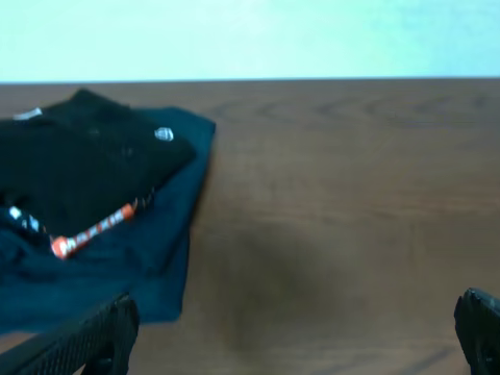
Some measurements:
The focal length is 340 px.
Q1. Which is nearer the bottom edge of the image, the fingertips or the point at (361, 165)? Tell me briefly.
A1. The fingertips are closer to the bottom edge than the point at (361, 165).

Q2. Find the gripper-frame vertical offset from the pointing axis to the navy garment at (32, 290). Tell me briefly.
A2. Move the gripper 17.8 cm down.

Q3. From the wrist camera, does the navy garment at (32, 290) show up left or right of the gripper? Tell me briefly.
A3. I'm going with left.

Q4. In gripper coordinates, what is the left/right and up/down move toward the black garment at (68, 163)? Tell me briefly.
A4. Move 24.2 cm left and 5.9 cm down.

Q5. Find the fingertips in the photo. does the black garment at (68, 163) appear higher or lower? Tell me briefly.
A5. In the photo, the black garment at (68, 163) appears higher than the fingertips.

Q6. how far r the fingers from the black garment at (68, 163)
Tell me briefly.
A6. 35.8 cm away.

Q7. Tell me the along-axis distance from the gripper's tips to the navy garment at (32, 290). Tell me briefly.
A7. 19.6 cm in the pointing direction.

